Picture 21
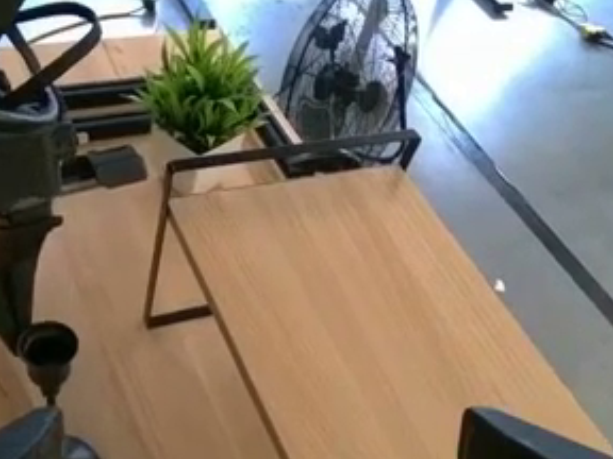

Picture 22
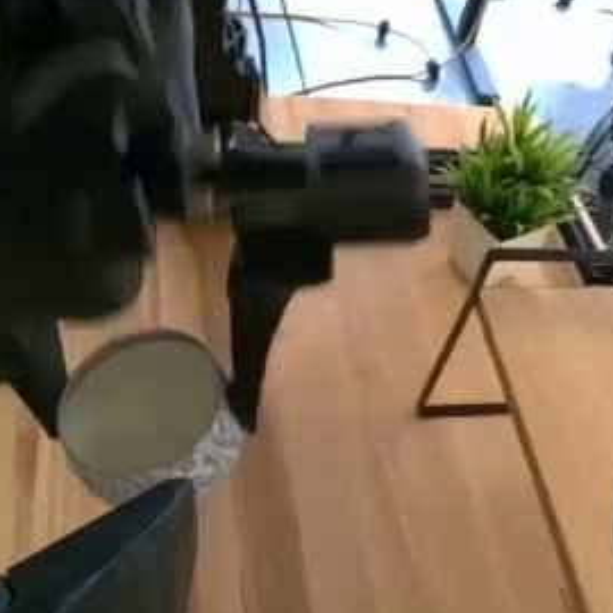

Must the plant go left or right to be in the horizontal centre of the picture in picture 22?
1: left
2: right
1: left
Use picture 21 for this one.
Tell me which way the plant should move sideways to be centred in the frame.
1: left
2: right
2: right
